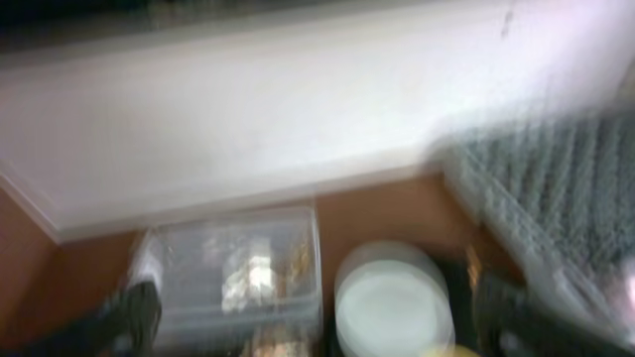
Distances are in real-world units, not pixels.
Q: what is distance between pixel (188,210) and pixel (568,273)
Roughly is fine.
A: 75 centimeters
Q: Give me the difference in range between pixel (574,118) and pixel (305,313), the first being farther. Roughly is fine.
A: 22 centimeters
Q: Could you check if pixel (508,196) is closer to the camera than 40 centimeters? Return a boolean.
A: false
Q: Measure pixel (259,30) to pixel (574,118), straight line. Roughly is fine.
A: 75 centimeters
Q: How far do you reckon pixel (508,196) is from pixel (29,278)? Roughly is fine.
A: 99 centimeters
